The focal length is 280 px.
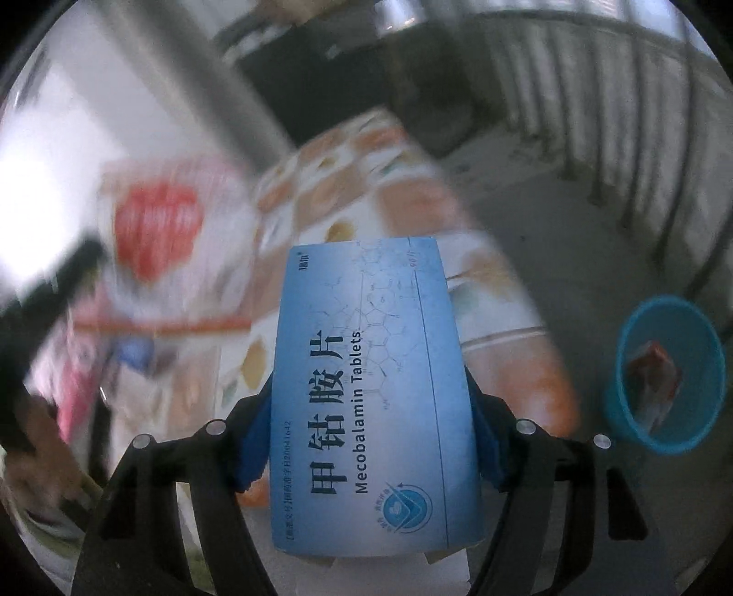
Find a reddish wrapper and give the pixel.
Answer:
[655, 371]

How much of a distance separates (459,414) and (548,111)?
117.5 centimetres

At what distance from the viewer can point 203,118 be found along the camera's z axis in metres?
0.627

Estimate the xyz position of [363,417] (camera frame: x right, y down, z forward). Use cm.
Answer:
(-0.4, 4.0, 9.3)

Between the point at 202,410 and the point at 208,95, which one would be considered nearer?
the point at 202,410

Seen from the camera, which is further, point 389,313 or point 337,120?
point 337,120

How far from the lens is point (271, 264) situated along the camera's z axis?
0.262 metres

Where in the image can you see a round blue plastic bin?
[669, 316]

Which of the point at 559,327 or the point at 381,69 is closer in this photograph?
the point at 559,327

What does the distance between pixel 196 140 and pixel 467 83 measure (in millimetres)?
1322

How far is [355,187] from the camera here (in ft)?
0.896

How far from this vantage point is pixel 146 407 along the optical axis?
0.251m

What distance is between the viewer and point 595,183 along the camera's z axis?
2.197 ft

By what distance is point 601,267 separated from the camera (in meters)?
0.552

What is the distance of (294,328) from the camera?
0.114 meters

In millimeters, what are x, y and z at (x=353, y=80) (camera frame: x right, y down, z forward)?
(-75, -797, 762)

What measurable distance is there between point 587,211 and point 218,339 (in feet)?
3.138

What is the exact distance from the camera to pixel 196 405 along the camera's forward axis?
20.6cm

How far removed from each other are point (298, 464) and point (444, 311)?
3.31 inches
